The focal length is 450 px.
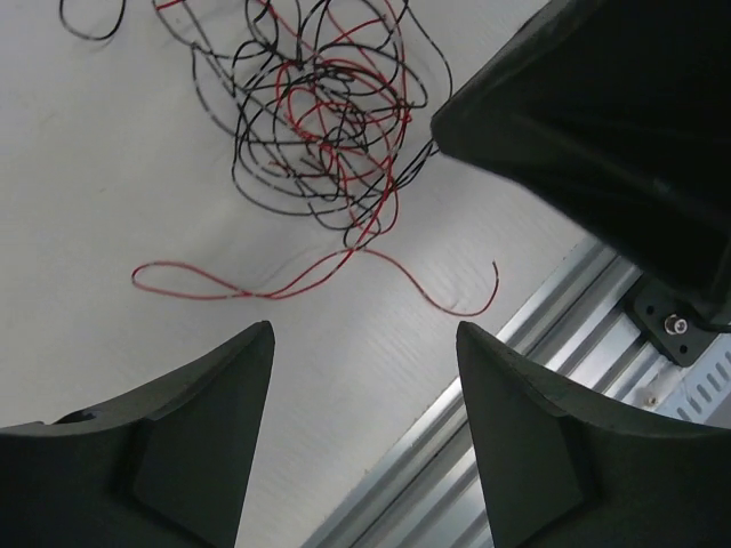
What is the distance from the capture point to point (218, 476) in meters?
0.097

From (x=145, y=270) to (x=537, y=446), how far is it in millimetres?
226

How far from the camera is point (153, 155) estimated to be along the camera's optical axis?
0.788ft

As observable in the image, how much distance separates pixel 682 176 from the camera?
0.256 feet

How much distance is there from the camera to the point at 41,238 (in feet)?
0.774

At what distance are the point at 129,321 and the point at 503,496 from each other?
0.717 feet

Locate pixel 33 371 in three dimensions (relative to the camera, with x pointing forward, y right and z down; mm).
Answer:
(242, -173, 48)

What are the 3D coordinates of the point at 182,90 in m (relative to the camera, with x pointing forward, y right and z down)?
(0.239, -0.092, -0.104)

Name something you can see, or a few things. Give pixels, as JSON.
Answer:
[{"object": "long red strand", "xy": [308, 280]}]

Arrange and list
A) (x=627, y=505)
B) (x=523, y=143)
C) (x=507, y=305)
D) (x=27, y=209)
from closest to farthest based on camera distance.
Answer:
(x=627, y=505) → (x=523, y=143) → (x=27, y=209) → (x=507, y=305)

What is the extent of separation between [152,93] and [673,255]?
247 mm

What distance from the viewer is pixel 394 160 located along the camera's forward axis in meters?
0.261

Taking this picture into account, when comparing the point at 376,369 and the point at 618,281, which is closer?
the point at 376,369

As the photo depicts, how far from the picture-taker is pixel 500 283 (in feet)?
0.919

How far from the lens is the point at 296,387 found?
26.6 centimetres

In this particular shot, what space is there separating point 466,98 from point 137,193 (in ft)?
0.647

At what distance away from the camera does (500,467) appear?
99 millimetres

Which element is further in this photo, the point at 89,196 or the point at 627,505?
the point at 89,196
